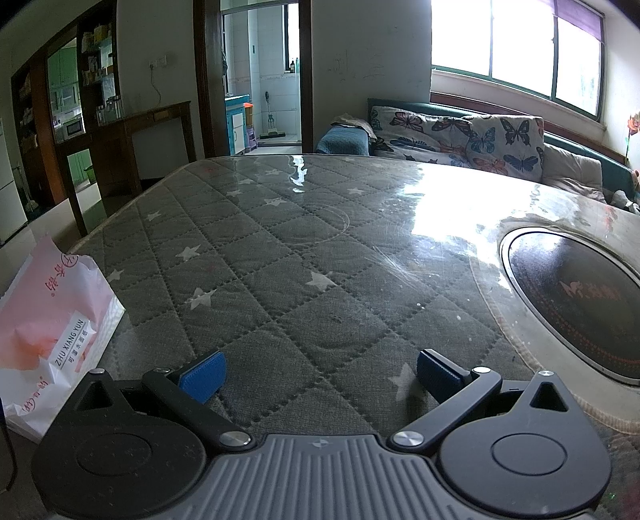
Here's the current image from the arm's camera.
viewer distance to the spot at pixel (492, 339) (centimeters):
17.0
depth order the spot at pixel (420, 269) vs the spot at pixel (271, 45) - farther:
spot at pixel (271, 45)
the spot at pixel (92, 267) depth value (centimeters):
15.9
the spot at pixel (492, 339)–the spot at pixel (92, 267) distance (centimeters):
27.2
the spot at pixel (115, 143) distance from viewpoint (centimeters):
189.5
